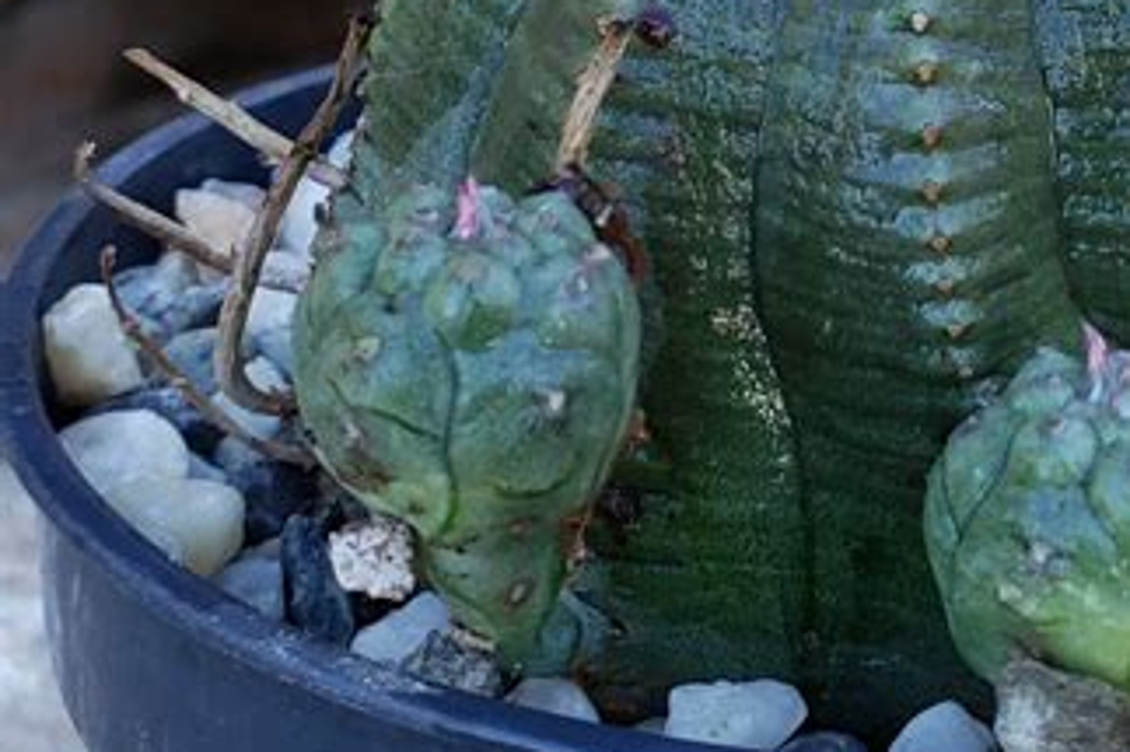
Operator: Tell me the distance from the viewpoint to the white gravel located at 736,711. (Unit: mm) Number only.
Robot: 348
Operator: Measure longest side of the white gravel located at 736,711. (Unit: mm) Number only.
Robot: 10
Operator: Tell me the distance from the viewpoint to the limestone rock located at 1065,722. (Unit: mm) Number only.
Robot: 319
Operator: Measure the straight-line distance from the white gravel located at 736,711 to the dry brown stem located at 271,225. (Unit: mm) Number only.
Robot: 53
Operator: Length of the dry brown stem located at 271,225 (longest side), in mm? Number only.
Robot: 31
